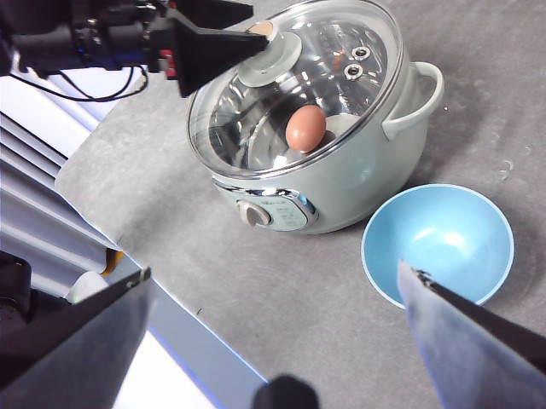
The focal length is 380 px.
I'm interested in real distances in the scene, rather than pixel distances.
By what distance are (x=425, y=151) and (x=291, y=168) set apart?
0.19 metres

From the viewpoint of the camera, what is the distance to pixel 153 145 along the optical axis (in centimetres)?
70.2

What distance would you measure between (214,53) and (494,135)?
11.78 inches

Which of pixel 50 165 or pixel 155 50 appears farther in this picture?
pixel 50 165

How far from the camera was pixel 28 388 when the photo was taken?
0.240 ft

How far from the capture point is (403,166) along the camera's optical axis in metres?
0.38

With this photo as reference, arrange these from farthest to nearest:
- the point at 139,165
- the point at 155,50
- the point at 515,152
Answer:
1. the point at 139,165
2. the point at 515,152
3. the point at 155,50

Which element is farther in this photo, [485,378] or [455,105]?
[455,105]

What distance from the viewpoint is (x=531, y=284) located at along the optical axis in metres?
0.33

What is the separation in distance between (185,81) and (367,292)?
0.26 m

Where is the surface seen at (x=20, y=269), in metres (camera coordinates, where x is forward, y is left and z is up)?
(0.467, 0.313, -0.081)

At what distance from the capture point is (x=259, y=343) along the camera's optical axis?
1.352ft

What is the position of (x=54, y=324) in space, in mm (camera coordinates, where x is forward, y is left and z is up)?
(88, 51, -28)

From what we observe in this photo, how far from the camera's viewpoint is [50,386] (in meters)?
0.08

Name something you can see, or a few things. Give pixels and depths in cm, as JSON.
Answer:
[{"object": "brown egg", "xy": [306, 128], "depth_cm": 42.3}, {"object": "steamer", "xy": [341, 169], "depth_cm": 33.8}]

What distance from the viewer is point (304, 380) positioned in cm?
36.9

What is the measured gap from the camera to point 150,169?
0.67 metres

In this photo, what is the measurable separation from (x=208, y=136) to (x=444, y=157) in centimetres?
26.0
